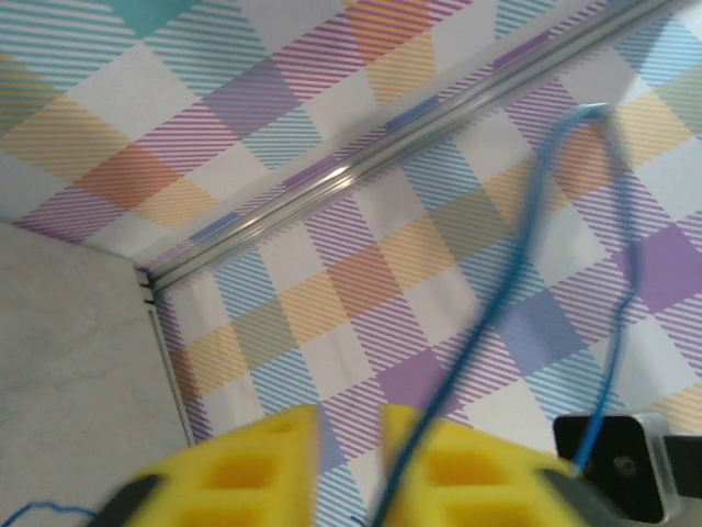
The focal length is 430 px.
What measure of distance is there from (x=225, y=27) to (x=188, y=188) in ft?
0.77

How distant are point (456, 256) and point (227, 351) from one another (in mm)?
380

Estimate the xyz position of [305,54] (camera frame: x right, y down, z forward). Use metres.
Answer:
(-0.042, -0.227, 0.461)

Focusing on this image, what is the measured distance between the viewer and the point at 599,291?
1.823 ft

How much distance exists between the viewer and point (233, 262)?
2.336 ft

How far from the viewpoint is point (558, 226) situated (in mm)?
588

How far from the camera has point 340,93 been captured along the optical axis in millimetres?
540

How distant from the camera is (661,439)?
17.6cm

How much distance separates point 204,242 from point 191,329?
145mm

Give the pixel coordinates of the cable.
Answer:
[516,275]

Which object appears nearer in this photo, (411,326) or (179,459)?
(179,459)

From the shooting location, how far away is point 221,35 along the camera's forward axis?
1.313 ft

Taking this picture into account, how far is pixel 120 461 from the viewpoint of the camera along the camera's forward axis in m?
0.45

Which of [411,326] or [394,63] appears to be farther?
[411,326]

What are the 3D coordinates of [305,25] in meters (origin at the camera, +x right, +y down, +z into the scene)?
(-0.040, -0.241, 0.431)

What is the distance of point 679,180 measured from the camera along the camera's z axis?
560 mm

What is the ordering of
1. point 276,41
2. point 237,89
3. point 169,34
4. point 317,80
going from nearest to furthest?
point 169,34, point 276,41, point 237,89, point 317,80

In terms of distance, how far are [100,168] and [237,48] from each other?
204mm
